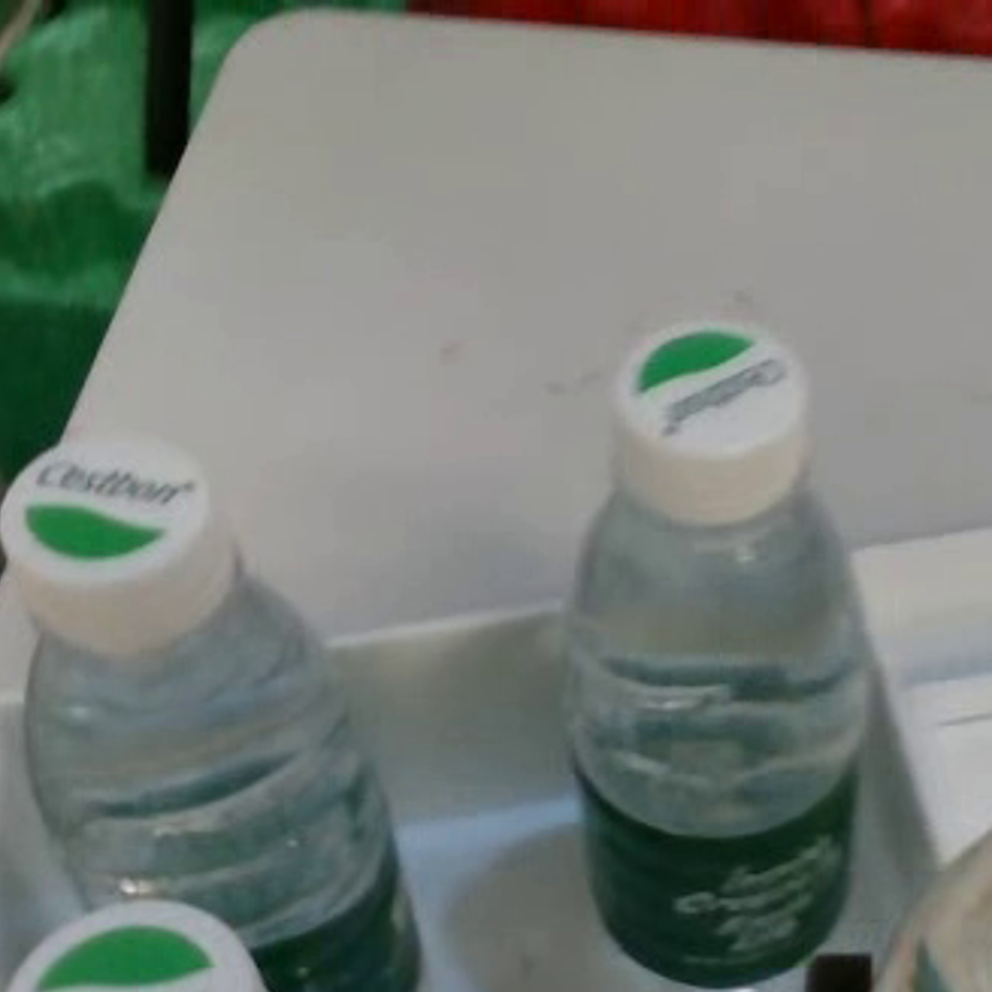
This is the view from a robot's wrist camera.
The white-and-green cap seen at (119, 545) is how far from the camera? 11.0 inches
I'd like to know the width of the white-and-green cap seen at (119, 545). 1.2 inches
